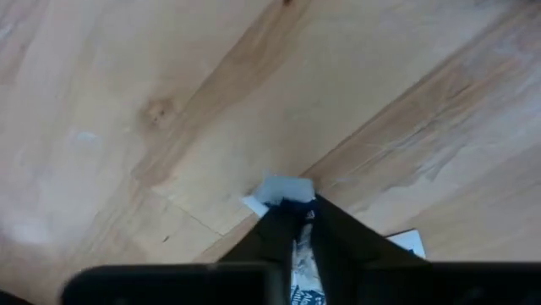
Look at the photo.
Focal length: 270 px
- How far are point 119,213 and point 411,124 from each other? Measure in centimeters.
- 11.1 centimeters.
- Depth to point 177,91, please. Measure in centimeters.
- 8.3 centimeters.
- Let me know the depth of point 289,87. Measure in centimeters.
- 8.2 centimeters.
- how much deeper in the frame is point 282,193 than point 418,71
Measure in centimeters.
- 2.1 centimeters.
- Give the depth of point 102,152 relative to the camera. Measure in centimeters.
- 9.4 centimeters.
- What's the camera's distance to point 411,124? Measure in centimeters.
- 8.6 centimeters.
- Tell me the distance between the camera and point 119,213. Measure in centimeters.
- 10.7 centimeters.
